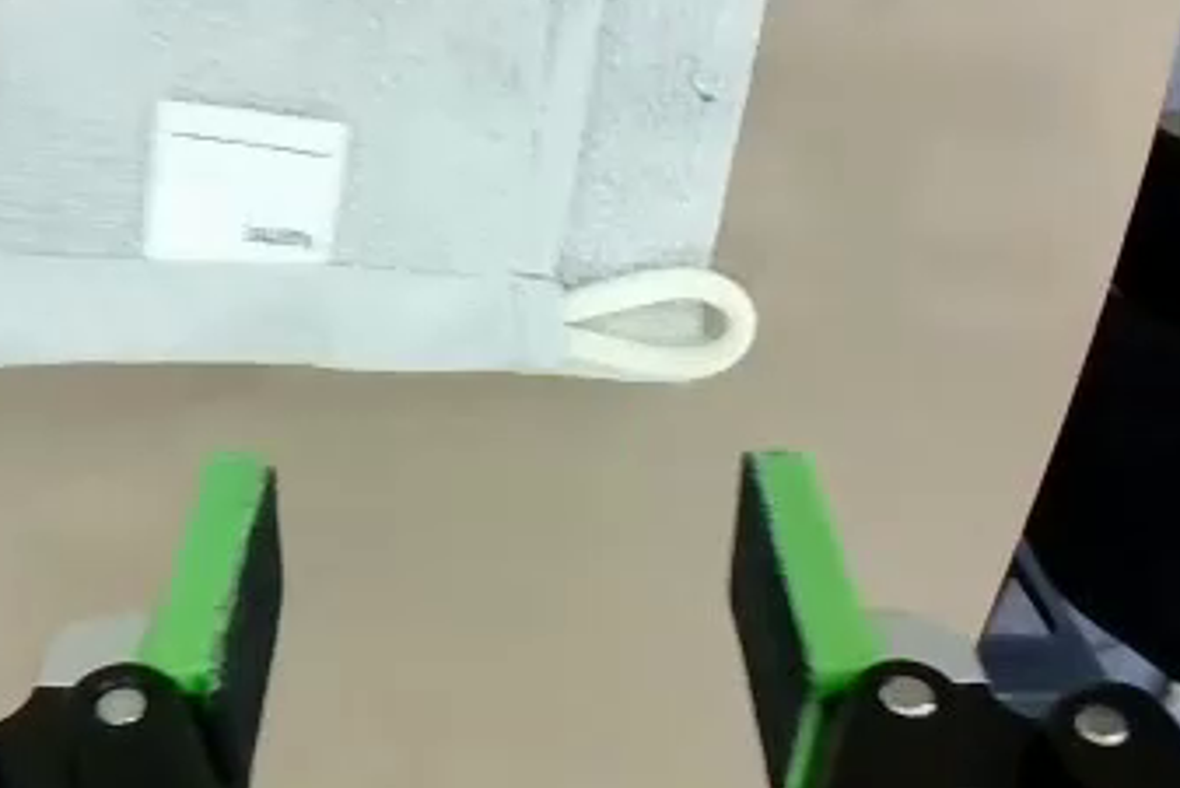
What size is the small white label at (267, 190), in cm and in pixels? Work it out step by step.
Physical size ≈ 3.2 cm
Edge pixels: (152, 179), (337, 197)
Size in pixels = √((337 − 152)² + (197 − 179)²) = 186 px
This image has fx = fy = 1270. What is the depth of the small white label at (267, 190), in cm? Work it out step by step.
Distance from the camera = focal length × physical size / size in pixels = 1270 × 3.2 / 186 = 21.8 cm
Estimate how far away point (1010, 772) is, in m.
0.092
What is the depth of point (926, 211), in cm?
24.1
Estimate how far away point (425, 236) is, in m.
0.225
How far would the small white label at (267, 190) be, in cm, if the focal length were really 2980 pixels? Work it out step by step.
Distance from the camera = focal length × physical size / size in pixels = 2980 × 3.2 / 186 = 51.3 cm
